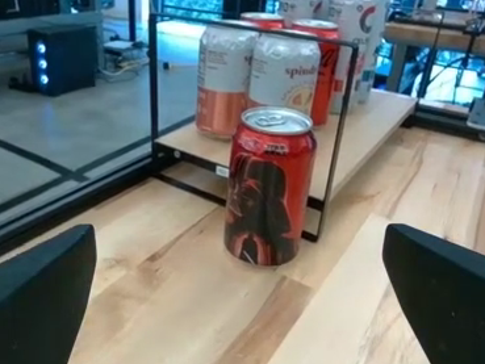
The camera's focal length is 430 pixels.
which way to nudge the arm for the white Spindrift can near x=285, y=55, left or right right
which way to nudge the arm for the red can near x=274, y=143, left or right right
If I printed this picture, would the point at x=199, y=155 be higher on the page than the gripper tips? yes
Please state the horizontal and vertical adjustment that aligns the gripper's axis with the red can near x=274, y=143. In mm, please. right: 41 mm, down: 32 mm
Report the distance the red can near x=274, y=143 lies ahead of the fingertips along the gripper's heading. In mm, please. 193 mm
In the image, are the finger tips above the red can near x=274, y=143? no
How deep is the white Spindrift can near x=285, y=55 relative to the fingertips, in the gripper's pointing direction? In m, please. 0.297 m
